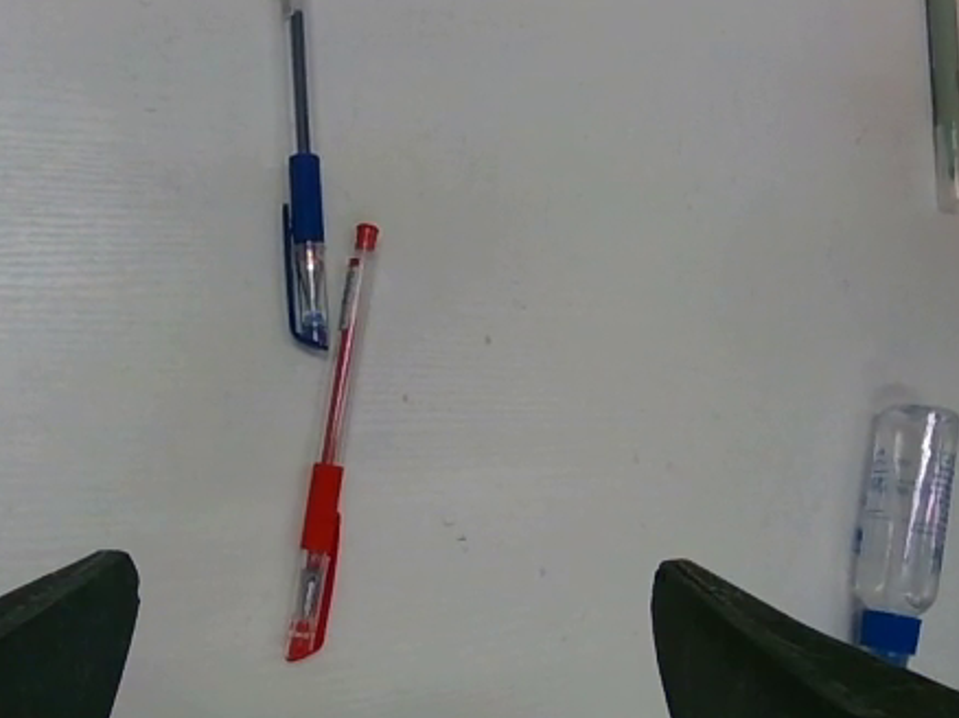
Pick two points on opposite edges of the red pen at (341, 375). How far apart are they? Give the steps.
Actual size: about 14.8 cm
Endpoints: (304, 657), (362, 223)
Apparent size = sqrt((362 - 304)^2 + (657 - 223)^2) = 438 px
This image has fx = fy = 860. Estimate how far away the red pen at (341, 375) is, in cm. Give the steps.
Distance = focal length * actual size / apparent size = 860 * 14.8 / 438 = 29.1 cm
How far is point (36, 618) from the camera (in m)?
0.112
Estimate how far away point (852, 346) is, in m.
0.379
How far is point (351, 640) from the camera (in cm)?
29.1
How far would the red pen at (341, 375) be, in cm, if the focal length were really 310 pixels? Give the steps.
Distance = focal length * actual size / apparent size = 310 * 14.8 / 438 = 10.5 cm
